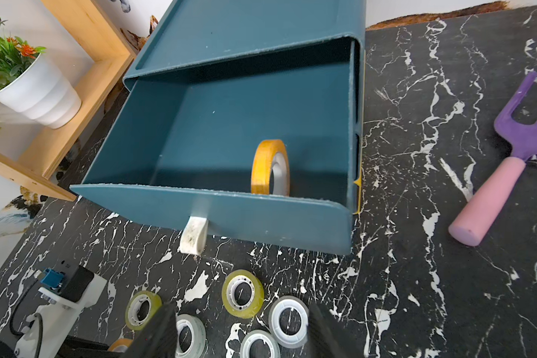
Where does the purple rake sit laterally compared with the fingertips, in centimeters? To be in line with the purple rake, the fingertips should slide 30.9 cm right.
Along the direction of approach, how far does the purple rake lie ahead of the tips, in centimeters? The remaining forward travel before the fingers are even with the purple rake is 19.8 cm.
